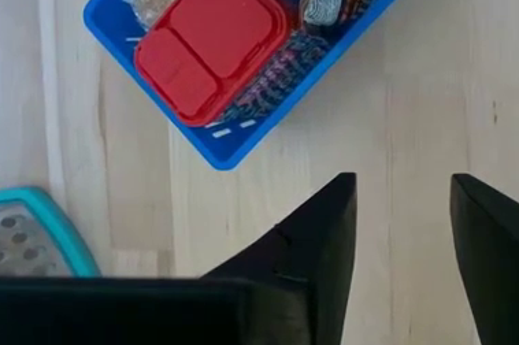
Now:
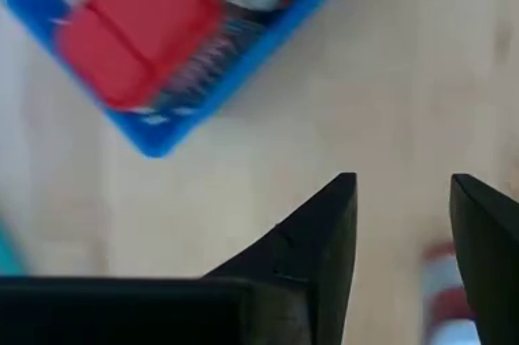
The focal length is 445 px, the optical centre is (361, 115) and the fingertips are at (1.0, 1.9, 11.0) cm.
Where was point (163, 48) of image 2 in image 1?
[232, 64]
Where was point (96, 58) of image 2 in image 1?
[171, 75]
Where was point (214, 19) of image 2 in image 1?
[281, 35]
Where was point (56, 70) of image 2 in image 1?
[135, 87]
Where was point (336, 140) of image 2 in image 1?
[396, 152]
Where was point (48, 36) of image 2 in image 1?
[127, 54]
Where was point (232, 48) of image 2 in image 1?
[294, 62]
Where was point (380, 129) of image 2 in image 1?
[440, 141]
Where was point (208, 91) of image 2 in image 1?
[273, 104]
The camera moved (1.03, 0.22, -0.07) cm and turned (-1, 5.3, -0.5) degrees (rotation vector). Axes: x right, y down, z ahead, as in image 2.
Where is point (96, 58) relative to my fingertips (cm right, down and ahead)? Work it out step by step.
In image 1: (171, 75)
Lens distortion: small
Without the rotation = (171, 75) rotated by (1, -5.3, 0.5) degrees = (120, 63)
Shift in x = 120 - 96 = 24 px
Pixels from centre = 120 - 361 = -241 px
Depth = (focal length * move right - pixels from centre * move ahead) / shift = (445 * 1.03 - (-241) * (-0.07)) / 24 = (458.35 - 16.87) / 24 = 441.48 / 24 = 18.4 cm
Right of the camera = (x - centre x) * depth / focal length = (96 - 361) * 18.4 / 445 = -11.0 cm
Down from the camera = (y - centre y) * depth / focal length = (58 - 115) * 18.4 / 445 = -2.4 cm
Offset = (right, down, depth) - fingertips = (-11.0, -2.4, 18.4) - (1.0, 1.9, 11.0) = (-12.0, -4.3, 7.4) cm
Is that point where the fingertips would close? no
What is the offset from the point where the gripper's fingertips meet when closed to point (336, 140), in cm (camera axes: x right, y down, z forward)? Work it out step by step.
In image 1: (396, 152)
Lens distortion: small
Without the rotation = (396, 152) rotated by (1, -5.3, 0.5) degrees = (354, 144)
Shift in x = 354 - 336 = 18 px
Pixels from centre = 354 - 361 = -7 px
Depth = (focal length * move right - pixels from centre * move ahead) / shift = (445 * 1.03 - (-7) * (-0.07)) / 18 = (458.35 - 0.49) / 18 = 457.86 / 18 = 25.4 cm
Right of the camera = (x - centre x) * depth / focal length = (336 - 361) * 25.4 / 445 = -1.4 cm
Down from the camera = (y - centre y) * depth / focal length = (140 - 115) * 25.4 / 445 = 1.4 cm
Offset = (right, down, depth) - fingertips = (-1.4, 1.4, 25.4) - (1.0, 1.9, 11.0) = (-2.4, -0.5, 14.4) cm
Is that point where the fingertips would close? no
